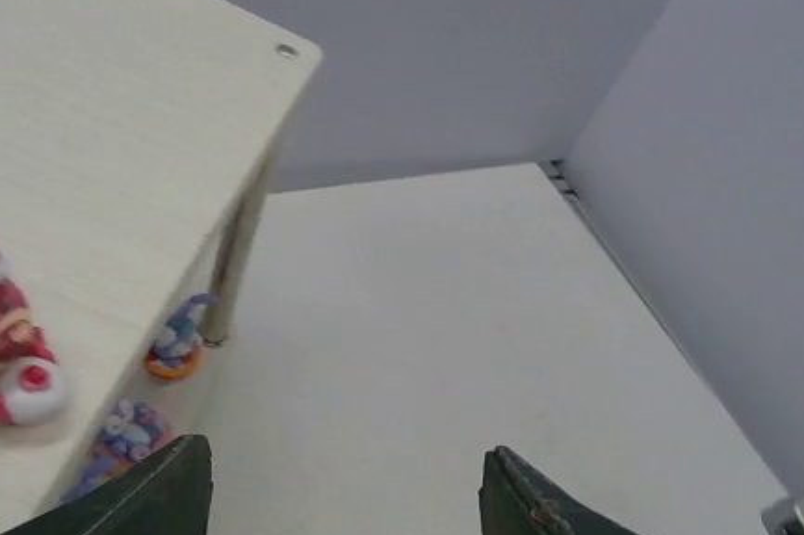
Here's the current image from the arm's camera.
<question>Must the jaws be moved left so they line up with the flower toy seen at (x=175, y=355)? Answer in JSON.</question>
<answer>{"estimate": true}</answer>
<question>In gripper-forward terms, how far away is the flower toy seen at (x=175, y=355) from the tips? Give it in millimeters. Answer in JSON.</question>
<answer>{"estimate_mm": 276}</answer>
